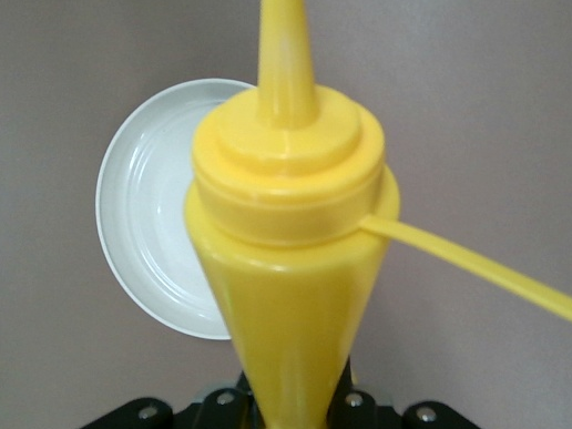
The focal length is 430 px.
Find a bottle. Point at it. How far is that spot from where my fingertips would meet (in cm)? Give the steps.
Where the fingertips would meet: at (302, 368), depth ≈ 16.4 cm
Bottle: at (289, 169), depth ≈ 6.6 cm
Ahead = object depth − fingertip depth = 6.6 − 16.4 = -9.8 cm
Right of the fingertips ≈ 0.5 cm
Down from the fingertips ≈ -6.6 cm
Straight-line distance = √(ahead² + right² + down²) = √((-9.8)² + 0.5² + (-6.6)²) = 11.8 cm
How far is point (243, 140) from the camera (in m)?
0.069
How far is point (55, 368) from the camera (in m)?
0.389
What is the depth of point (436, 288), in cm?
32.7
